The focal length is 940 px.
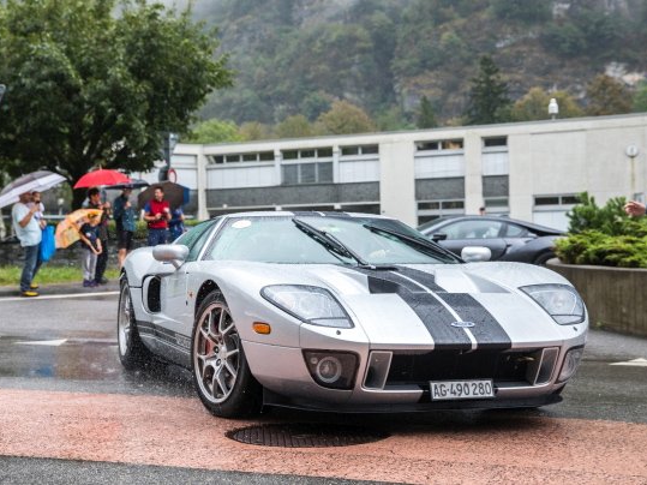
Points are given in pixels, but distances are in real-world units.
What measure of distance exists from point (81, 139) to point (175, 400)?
2556 centimetres

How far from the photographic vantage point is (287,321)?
450 centimetres

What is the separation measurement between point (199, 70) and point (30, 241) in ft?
53.4

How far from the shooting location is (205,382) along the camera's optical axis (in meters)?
5.14

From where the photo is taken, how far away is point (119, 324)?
7.40 meters

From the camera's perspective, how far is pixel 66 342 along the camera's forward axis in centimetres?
867

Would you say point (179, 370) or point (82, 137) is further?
point (82, 137)

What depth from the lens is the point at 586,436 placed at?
14.9 ft

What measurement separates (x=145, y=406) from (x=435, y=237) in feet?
28.4

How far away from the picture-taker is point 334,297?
4644 millimetres

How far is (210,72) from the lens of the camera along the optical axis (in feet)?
99.7

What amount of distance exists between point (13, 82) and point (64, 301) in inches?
619

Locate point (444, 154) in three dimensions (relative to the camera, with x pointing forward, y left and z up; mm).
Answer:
(54173, -6986, 5084)

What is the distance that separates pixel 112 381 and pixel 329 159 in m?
52.2

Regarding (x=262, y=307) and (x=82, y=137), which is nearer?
(x=262, y=307)

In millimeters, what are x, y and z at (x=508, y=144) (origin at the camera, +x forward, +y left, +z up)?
(51917, -10216, 5406)

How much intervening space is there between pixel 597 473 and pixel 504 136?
49636 millimetres

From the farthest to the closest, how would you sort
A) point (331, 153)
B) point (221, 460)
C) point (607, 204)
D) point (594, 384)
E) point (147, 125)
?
point (331, 153) > point (147, 125) > point (607, 204) > point (594, 384) > point (221, 460)

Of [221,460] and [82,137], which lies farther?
[82,137]

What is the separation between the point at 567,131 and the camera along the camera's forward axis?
1952 inches

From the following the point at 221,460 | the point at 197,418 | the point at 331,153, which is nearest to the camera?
the point at 221,460

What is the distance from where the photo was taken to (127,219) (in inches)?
716

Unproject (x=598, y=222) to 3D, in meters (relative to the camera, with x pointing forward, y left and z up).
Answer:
(12.33, -3.61, 0.26)
